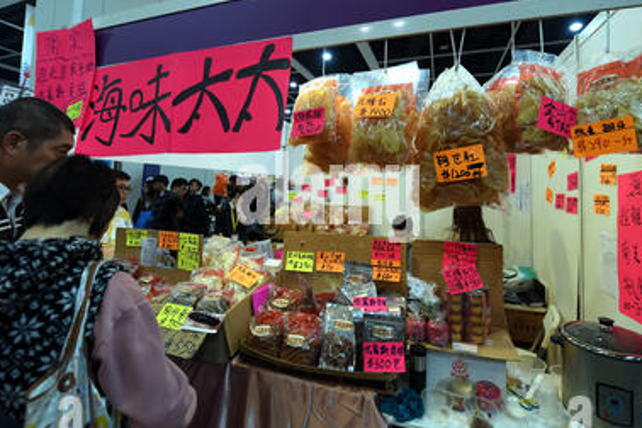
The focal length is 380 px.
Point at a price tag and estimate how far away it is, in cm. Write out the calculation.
Pixel: (605, 136)
Opposite edges: (574, 143), (634, 133)
Size in the image = sqrt((634 - 574)^2 + (143 - 133)^2) = 61 px
Real size ≈ 16.7 cm
Depth = focal length * real size / size in the image = 380 * 16.7 / 61 = 104.0 cm
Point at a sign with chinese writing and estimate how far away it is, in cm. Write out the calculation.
Pixel: (191, 102)
Opposite edges: (84, 123), (287, 85)
Size in the image = sqrt((287 - 84)^2 + (123 - 85)^2) = 207 px
Real size ≈ 71.0 cm
Depth = focal length * real size / size in the image = 380 * 71.0 / 207 = 130.3 cm
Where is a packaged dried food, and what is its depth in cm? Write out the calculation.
Pixel: (454, 131)
Opposite edges: (454, 68), (464, 204)
Size in the image = sqrt((464 - 454)^2 + (204 - 68)^2) = 136 px
Real size ≈ 42.8 cm
Depth = focal length * real size / size in the image = 380 * 42.8 / 136 = 119.6 cm
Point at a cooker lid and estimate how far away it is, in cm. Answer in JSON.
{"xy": [612, 340], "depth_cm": 124.8}
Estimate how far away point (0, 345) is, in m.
0.879
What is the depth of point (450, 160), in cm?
118.9
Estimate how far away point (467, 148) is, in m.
1.164
